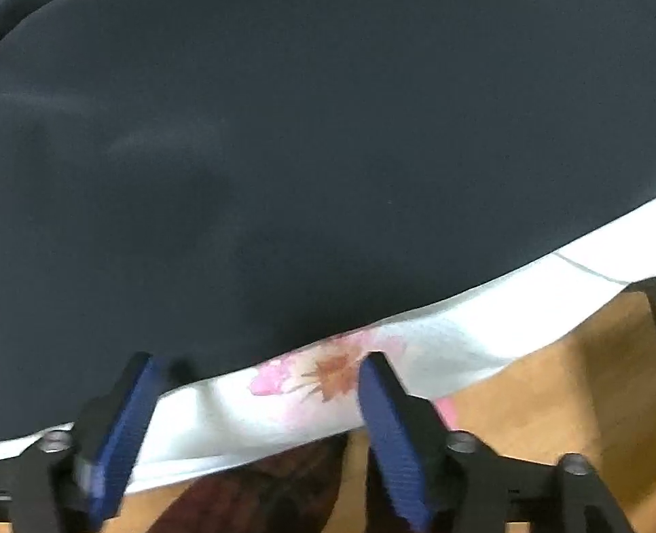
Seen from the camera, point (193,370) lies at a depth of 14.7cm.
The distance between the lens and point (97,374) is 15.1cm.
The distance between the lens and point (463,150) is 14.3cm.
From the viewpoint of this photo, point (76,316) is 15.3cm away.
The camera depth at point (574,228) is 13.8cm.
Point (305,32) has a depth from the camera of 14.8cm.
In camera coordinates, point (51,484) has a depth of 6.2cm.
